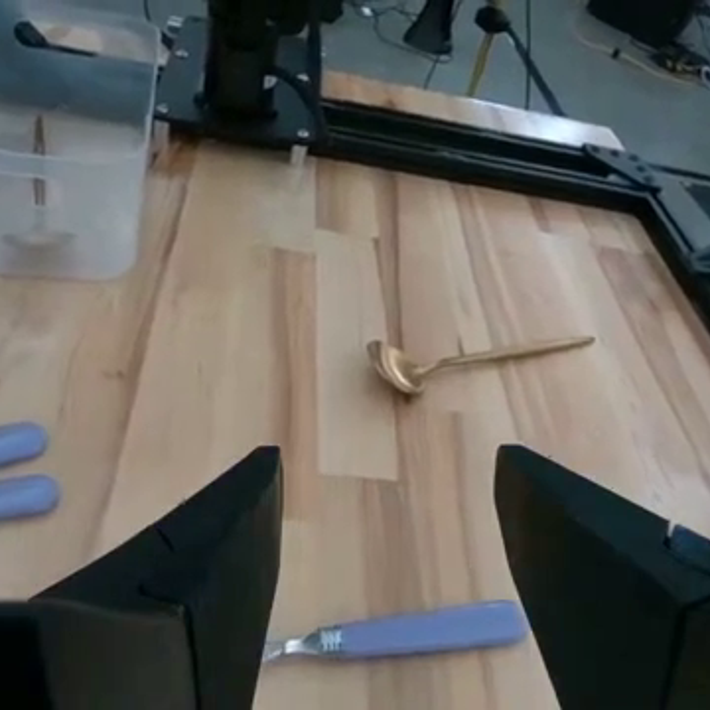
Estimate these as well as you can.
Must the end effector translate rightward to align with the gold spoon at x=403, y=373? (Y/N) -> Y
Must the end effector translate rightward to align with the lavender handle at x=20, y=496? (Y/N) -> N
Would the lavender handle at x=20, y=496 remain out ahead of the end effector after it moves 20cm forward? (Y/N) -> N
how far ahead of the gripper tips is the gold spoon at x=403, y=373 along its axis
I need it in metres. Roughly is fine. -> 0.23
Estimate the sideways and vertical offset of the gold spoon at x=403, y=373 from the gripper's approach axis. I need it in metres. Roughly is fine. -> right by 0.02 / down by 0.08
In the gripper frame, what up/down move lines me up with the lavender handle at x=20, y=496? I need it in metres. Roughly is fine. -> down by 0.09
